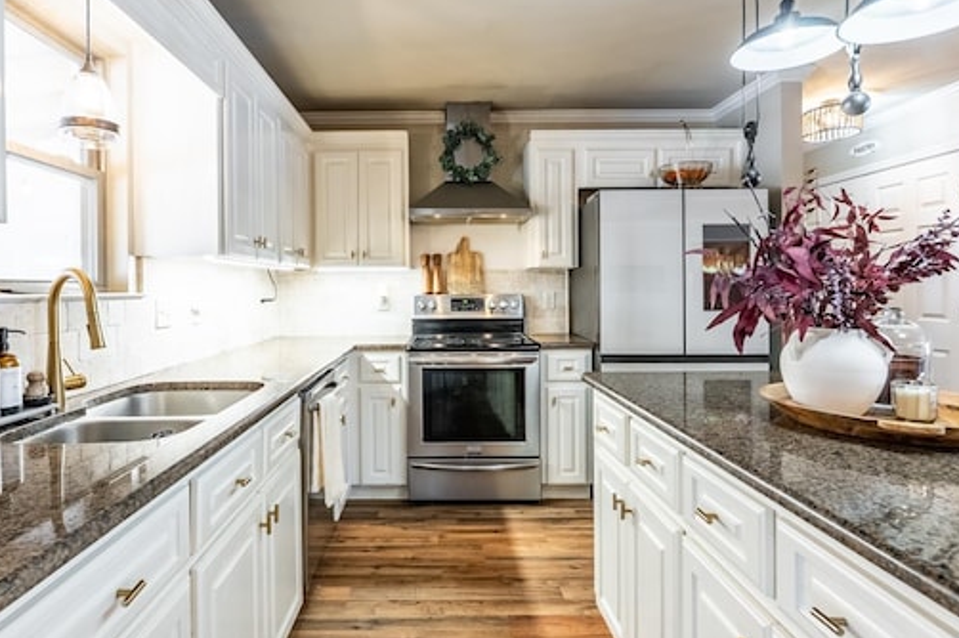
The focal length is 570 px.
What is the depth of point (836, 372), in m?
1.23
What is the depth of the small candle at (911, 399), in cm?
115.8
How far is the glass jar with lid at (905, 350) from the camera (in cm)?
131.8
